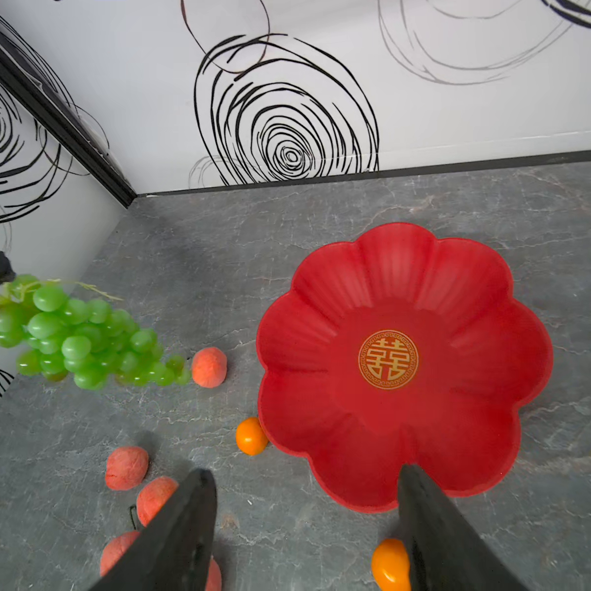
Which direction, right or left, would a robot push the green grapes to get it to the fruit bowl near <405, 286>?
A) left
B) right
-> B
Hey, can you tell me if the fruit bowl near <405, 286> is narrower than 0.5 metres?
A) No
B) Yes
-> B
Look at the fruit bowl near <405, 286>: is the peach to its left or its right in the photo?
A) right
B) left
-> B
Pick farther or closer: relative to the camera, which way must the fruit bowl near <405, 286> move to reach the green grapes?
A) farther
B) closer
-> B
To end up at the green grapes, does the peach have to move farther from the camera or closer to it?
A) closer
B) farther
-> A
